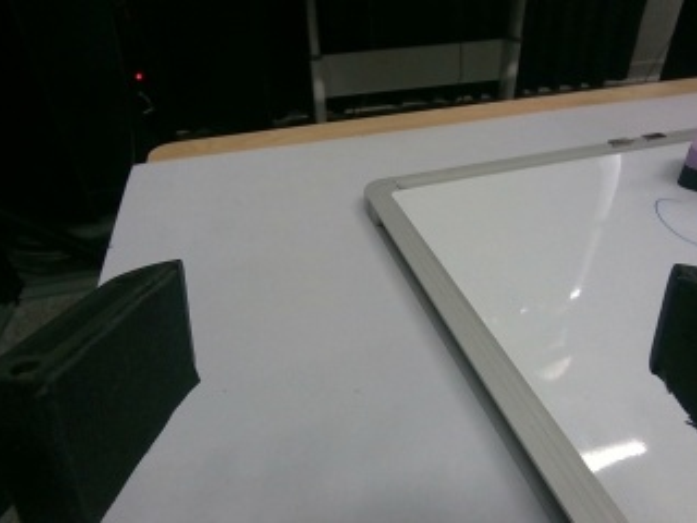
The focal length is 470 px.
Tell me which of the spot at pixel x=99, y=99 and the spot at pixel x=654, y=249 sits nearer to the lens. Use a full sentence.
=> In this photo, of the spot at pixel x=99, y=99 and the spot at pixel x=654, y=249, the one closer to the camera is the spot at pixel x=654, y=249.
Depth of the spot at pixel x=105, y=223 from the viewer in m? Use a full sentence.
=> The camera is separated from the spot at pixel x=105, y=223 by 1.499m.
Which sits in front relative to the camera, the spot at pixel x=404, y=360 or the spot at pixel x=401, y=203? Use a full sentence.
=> When the spot at pixel x=404, y=360 and the spot at pixel x=401, y=203 are compared by distance to the camera, the closer is the spot at pixel x=404, y=360.
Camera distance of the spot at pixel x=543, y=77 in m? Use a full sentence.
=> From the viewpoint of this photo, the spot at pixel x=543, y=77 is 2.068m away.
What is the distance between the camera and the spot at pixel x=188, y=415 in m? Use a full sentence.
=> Along the camera's viewing axis, the spot at pixel x=188, y=415 is 0.201m out.
